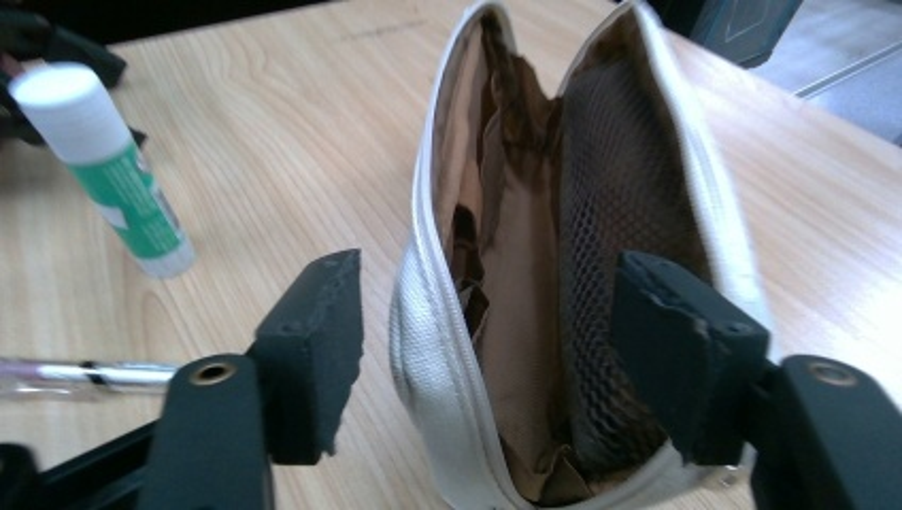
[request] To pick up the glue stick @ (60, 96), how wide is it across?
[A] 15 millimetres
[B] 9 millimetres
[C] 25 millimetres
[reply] C
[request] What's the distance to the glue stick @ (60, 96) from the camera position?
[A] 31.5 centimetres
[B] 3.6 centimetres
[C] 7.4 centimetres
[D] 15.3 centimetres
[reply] D
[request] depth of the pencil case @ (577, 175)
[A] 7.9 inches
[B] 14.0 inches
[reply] A
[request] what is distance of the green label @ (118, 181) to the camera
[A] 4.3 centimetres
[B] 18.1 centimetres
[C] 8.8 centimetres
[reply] B
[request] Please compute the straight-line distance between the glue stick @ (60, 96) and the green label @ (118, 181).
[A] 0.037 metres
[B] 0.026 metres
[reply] A
